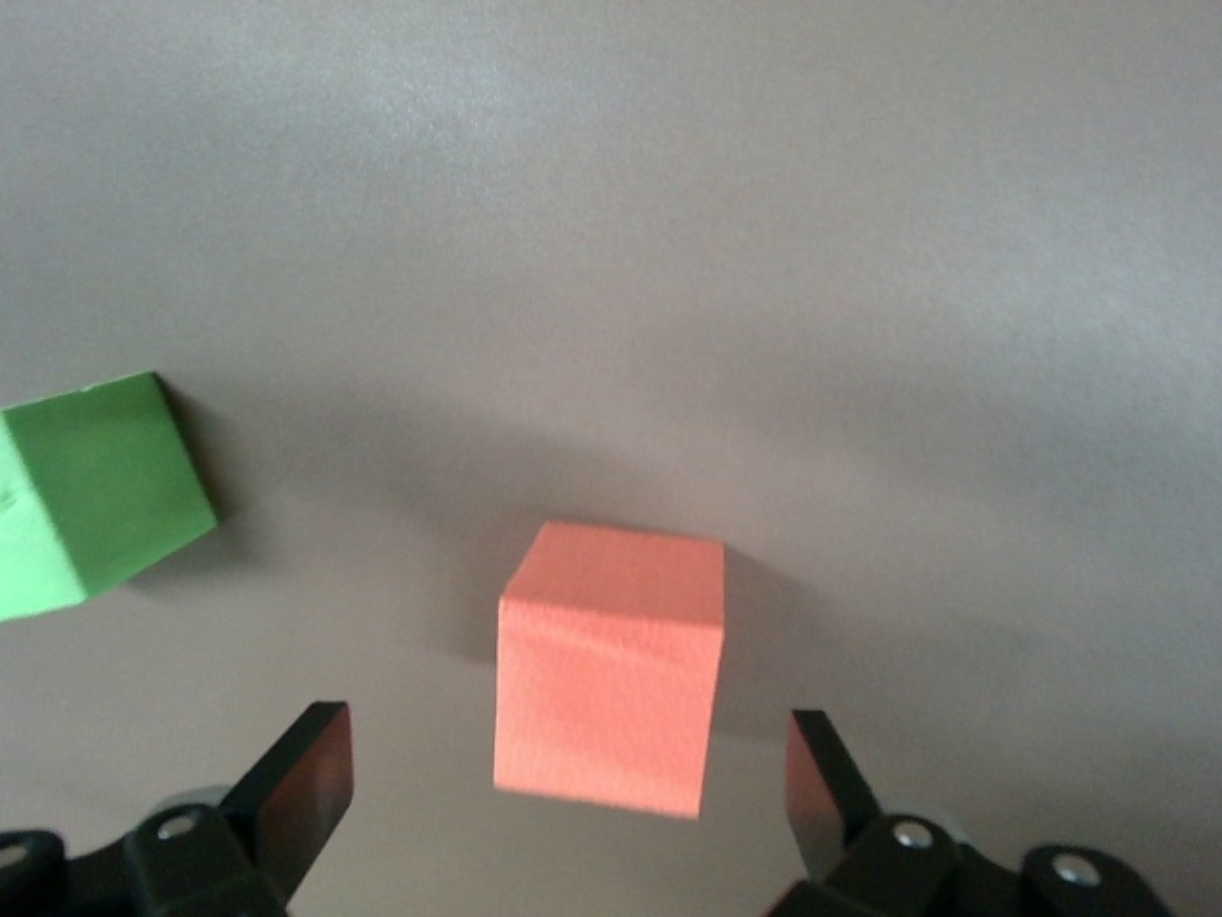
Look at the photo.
Quick one: depth of the green cube at (94,493)? In millimeters, please. Digits only.
222
Does the loose orange matte cube at (611,671) fit in 92 millimeters of space side to side? Write 1 for yes and 0 for no.
1
